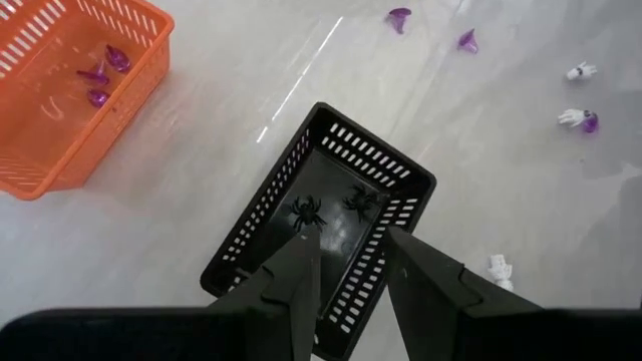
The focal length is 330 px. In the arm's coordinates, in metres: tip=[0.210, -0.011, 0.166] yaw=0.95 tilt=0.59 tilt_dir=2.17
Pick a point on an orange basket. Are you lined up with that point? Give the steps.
Orange basket: at (40, 150)
Spot straight below the gripper: (291, 247)
Gap right in the image ≈ -0.194 m
Gap up in the image ≈ 0.072 m
Image right, in the arm's axes = (cos(yaw), sin(yaw)) = (cos(0.95), sin(0.95)) = (0.582, 0.813)
Image up, in the arm's axes = (-sin(yaw), cos(yaw)) = (-0.813, 0.582)
Move = gap right × image right + gap up × image up = -0.194 × (0.582, 0.813) + 0.072 × (-0.813, 0.582) = (-0.171, -0.116) m
Goal = tip + move = (0.210, -0.011) + (-0.171, -0.116) = (0.039, -0.127) m
Length of the move = √((-0.171)² + (-0.116)²) = 0.207 m
Lined up (within 0.02 m)? 0.207 ≥ 0.02, so no
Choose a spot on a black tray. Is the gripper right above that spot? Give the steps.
Black tray: at (401, 170)
Spot straight below the gripper: (291, 247)
Gap right in the image ≈ 0.082 m
Gap up in the image ≈ 0.060 m
Image right, in the arm's axes = (cos(yaw), sin(yaw)) = (cos(0.95), sin(0.95)) = (0.582, 0.813)
Image up, in the arm's axes = (-sin(yaw), cos(yaw)) = (-0.813, 0.582)
Move = gap right × image right + gap up × image up = 0.082 × (0.582, 0.813) + 0.060 × (-0.813, 0.582) = (-0.001, 0.102) m
Goal = tip + move = (0.210, -0.011) + (-0.001, 0.102) = (0.209, 0.091) m
Length of the move = √((-0.001)² + 0.102²) = 0.102 m
Lined up (within 0.02 m)? 0.102 ≥ 0.02, so no
